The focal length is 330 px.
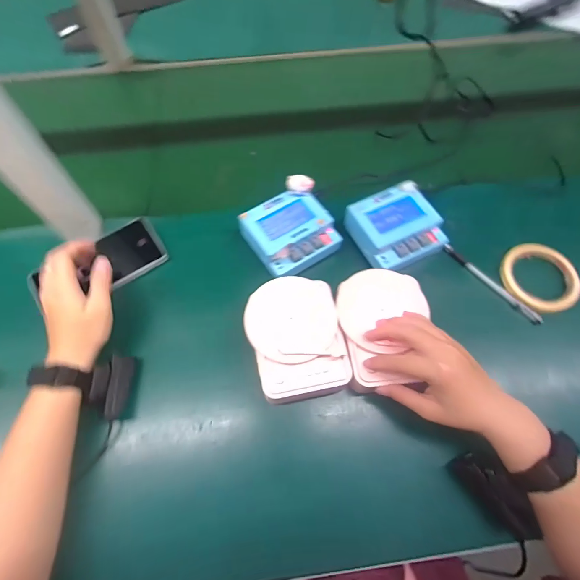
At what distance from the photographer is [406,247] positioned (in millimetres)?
427

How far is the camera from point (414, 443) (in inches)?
15.47

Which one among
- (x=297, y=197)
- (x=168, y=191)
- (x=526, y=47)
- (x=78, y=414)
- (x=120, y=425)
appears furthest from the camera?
(x=526, y=47)

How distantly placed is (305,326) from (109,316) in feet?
0.716

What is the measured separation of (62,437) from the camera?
1.078ft

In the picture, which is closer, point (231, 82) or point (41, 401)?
point (41, 401)

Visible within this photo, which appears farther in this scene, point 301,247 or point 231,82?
point 231,82

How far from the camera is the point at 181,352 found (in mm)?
503

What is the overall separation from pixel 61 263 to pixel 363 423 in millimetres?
403

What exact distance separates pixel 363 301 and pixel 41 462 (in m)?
0.355

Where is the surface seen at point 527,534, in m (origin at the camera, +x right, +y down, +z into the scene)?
(0.221, 0.228, 0.308)

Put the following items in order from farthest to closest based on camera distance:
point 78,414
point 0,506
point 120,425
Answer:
point 120,425
point 78,414
point 0,506

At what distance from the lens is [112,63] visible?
25.86 inches

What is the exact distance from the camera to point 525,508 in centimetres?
30.6

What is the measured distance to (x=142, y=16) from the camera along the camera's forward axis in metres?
0.748

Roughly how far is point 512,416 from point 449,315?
16.4cm

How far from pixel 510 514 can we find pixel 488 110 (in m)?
0.629

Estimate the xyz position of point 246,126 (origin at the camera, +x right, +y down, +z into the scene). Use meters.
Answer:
(-0.079, -0.296, 0.599)

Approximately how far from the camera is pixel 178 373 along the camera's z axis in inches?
19.70

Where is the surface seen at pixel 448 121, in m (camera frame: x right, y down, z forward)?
(0.288, -0.307, 0.602)

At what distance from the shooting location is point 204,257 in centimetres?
50.9

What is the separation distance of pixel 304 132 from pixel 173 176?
255mm
